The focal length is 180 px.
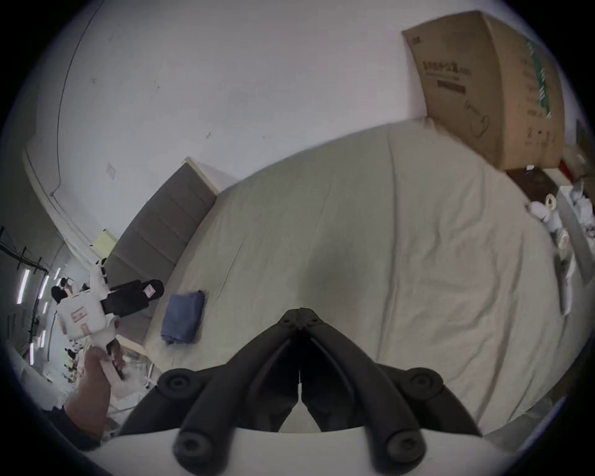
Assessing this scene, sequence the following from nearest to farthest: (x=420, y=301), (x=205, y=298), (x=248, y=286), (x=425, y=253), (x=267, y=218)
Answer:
(x=420, y=301) < (x=425, y=253) < (x=248, y=286) < (x=205, y=298) < (x=267, y=218)

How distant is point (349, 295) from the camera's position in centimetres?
33.1

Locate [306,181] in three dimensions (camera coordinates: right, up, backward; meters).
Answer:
(0.039, 0.230, -0.688)

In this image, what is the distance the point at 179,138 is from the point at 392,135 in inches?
51.79

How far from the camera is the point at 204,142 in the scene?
96.4 centimetres

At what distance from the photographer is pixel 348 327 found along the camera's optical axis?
290 millimetres

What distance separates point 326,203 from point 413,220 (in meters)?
0.267

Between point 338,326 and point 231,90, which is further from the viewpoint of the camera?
point 231,90

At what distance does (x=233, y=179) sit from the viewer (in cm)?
118.5

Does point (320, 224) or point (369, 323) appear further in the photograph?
point (320, 224)

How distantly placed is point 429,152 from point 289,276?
631mm

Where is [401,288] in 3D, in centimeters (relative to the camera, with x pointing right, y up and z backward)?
(19.6, -9.4, -28.5)

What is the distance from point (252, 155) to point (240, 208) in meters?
0.426

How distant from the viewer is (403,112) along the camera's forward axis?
67.7cm

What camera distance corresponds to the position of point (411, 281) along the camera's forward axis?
282mm

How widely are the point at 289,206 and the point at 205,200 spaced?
81.4 cm

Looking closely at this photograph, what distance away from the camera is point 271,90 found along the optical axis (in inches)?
27.75

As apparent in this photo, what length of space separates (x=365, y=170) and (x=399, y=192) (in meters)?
0.177

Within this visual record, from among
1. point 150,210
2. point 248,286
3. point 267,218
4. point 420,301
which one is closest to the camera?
point 420,301

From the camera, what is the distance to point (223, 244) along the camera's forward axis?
2.292 ft

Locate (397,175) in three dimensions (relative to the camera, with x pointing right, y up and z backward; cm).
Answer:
(31.2, 19.6, -46.8)

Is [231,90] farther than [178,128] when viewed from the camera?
No

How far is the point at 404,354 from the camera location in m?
0.213
